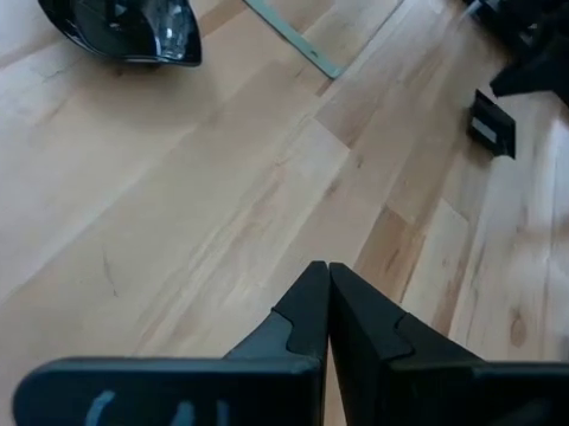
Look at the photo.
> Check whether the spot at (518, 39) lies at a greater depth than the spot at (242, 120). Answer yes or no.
yes
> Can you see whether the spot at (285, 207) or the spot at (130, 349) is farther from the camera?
the spot at (285, 207)
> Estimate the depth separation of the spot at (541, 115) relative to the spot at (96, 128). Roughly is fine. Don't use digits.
eleven inches
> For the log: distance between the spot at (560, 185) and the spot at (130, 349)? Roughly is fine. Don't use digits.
nineteen inches
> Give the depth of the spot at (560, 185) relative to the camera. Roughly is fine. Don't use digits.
seventeen inches
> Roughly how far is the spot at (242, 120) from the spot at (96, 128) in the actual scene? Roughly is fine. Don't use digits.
three inches
